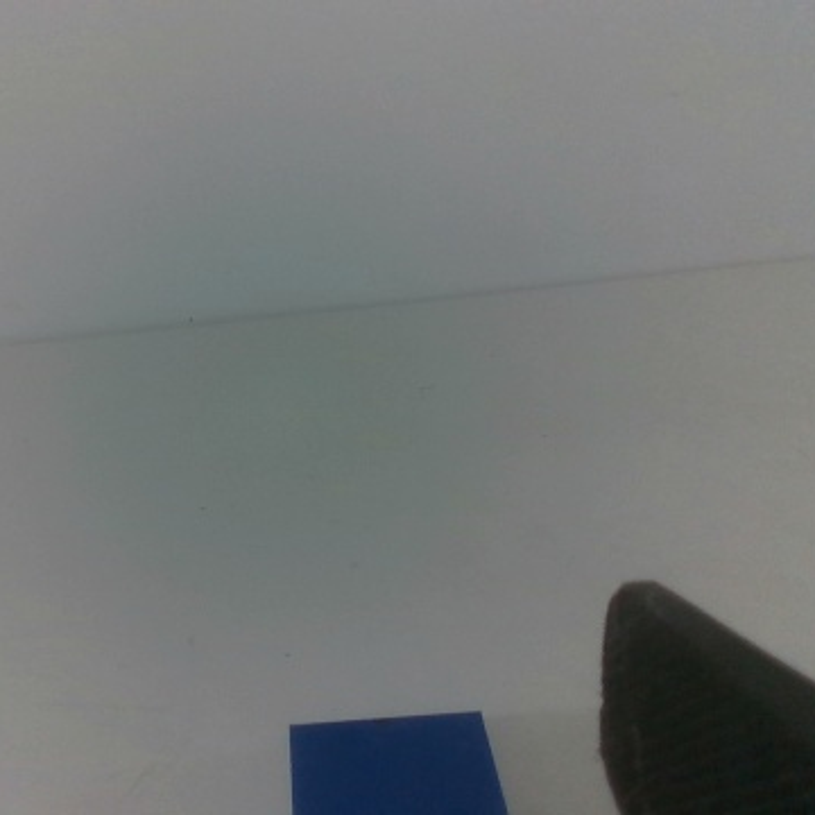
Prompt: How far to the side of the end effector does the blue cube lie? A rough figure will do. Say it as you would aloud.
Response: three centimetres right

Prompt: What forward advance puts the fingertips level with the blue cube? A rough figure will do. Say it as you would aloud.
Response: eleven centimetres

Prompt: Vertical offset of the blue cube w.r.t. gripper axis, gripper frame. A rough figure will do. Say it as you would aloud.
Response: ten centimetres down

